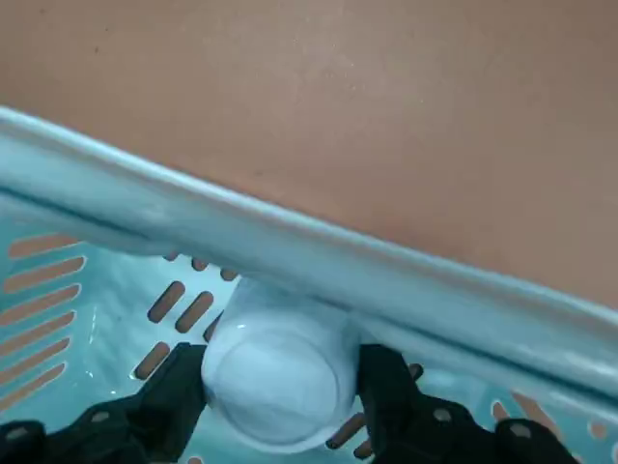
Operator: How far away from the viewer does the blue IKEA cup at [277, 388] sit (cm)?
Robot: 11.7 cm.
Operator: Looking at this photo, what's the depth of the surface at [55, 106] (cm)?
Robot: 20.9 cm.
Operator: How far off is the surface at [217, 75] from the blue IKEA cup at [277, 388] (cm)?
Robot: 15.9 cm.
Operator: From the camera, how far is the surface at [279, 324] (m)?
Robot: 0.113 m.
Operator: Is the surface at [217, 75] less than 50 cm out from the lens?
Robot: Yes.
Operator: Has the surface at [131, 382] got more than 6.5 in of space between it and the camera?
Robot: Yes.
